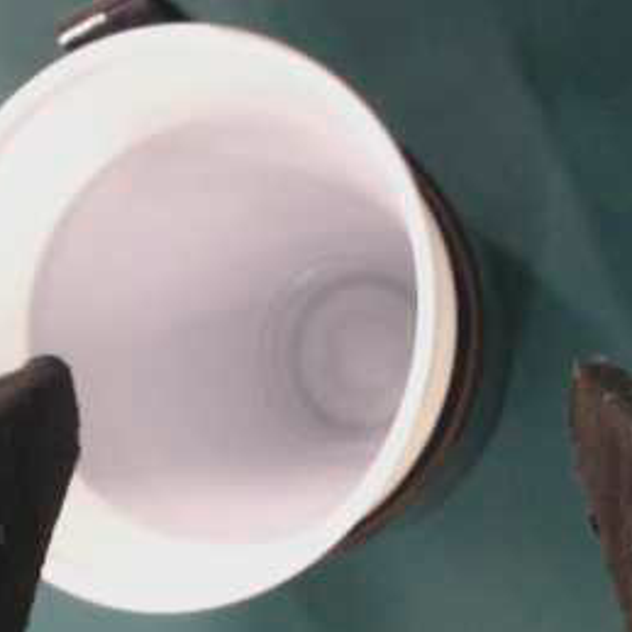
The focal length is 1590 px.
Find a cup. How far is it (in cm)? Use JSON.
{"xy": [196, 311], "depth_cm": 26.7}
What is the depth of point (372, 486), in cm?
19.8
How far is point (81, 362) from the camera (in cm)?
24.5
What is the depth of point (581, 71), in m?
0.29
